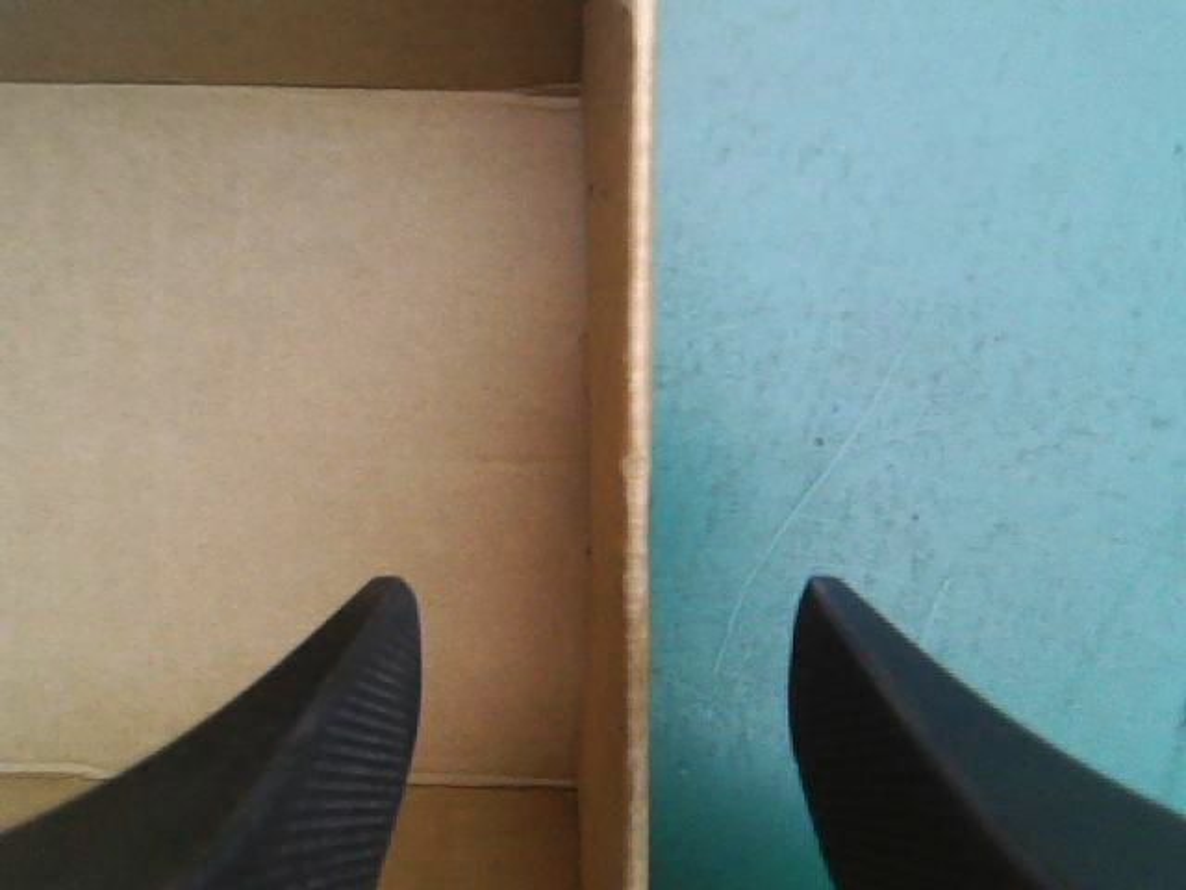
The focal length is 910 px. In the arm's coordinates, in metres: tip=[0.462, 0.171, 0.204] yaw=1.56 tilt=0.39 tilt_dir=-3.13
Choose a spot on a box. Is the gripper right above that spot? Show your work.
Box: pixel (327, 260)
Spot straight below the gripper: (601, 643)
Offset right in the image: about -0.070 m
Offset up in the image: about 0.070 m
Image right, in the arm's axes = (cos(yaw), sin(yaw)) = (cos(1.56), sin(1.56)) = (0.011, 1.000)
Image up, in the arm's axes = (-sin(yaw), cos(yaw)) = (-1.000, 0.011)
Move = offset right * image right + offset up * image up = -0.070 * (0.011, 1.000) + 0.070 * (-1.000, 0.011) = (-0.071, -0.069) m
Goal = tip + move = (0.462, 0.171) + (-0.071, -0.069) = (0.391, 0.102) m
Distance to move = sqrt((-0.071)^2 + (-0.069)^2) = 0.099 m
Lined up (within 0.02 m)? 0.099 >= 0.02, so no
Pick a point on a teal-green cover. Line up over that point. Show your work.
Teal-green cover: pixel (920, 245)
Spot straight below the gripper: (601, 643)
Offset right in the image: about 0.080 m
Offset up in the image: about 0.077 m
Image right, in the arm's axes = (cos(yaw), sin(yaw)) = (cos(1.56), sin(1.56)) = (0.011, 1.000)
Image up, in the arm's axes = (-sin(yaw), cos(yaw)) = (-1.000, 0.011)
Move = offset right * image right + offset up * image up = 0.080 * (0.011, 1.000) + 0.077 * (-1.000, 0.011) = (-0.076, 0.081) m
Goal = tip + move = (0.462, 0.171) + (-0.076, 0.081) = (0.386, 0.252) m
Distance to move = sqrt((-0.076)^2 + 0.081^2) = 0.111 m
Lined up before the move (within 0.02 m)? 0.111 >= 0.02, so no
